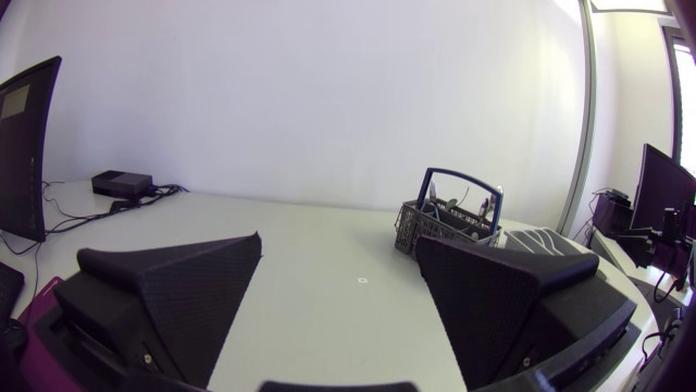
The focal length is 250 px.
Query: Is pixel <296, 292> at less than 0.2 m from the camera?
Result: No.
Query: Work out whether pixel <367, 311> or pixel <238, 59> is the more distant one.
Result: Pixel <238, 59>.
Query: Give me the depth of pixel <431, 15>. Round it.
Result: That's 0.68 m.
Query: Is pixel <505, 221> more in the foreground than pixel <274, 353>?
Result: No.
